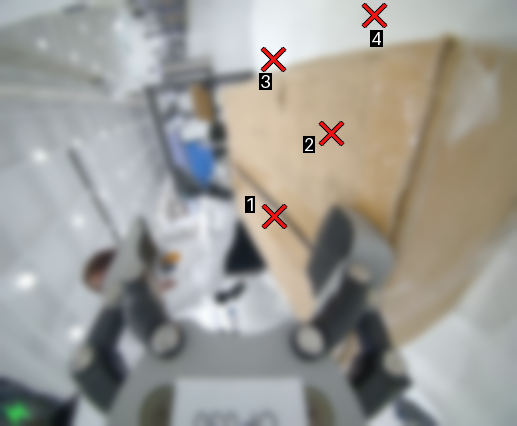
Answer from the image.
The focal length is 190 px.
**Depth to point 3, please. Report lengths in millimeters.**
399

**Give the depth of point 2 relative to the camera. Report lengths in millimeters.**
90

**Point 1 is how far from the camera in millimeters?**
185

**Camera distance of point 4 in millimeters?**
177

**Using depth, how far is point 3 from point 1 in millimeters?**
393

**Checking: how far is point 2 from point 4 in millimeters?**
210

